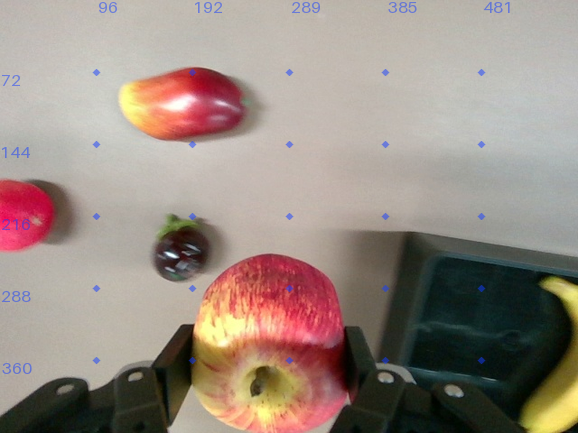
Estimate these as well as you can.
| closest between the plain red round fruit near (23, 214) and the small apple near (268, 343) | small apple |
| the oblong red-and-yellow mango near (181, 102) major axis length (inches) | 4 |
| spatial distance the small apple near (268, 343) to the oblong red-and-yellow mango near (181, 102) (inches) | 10 |
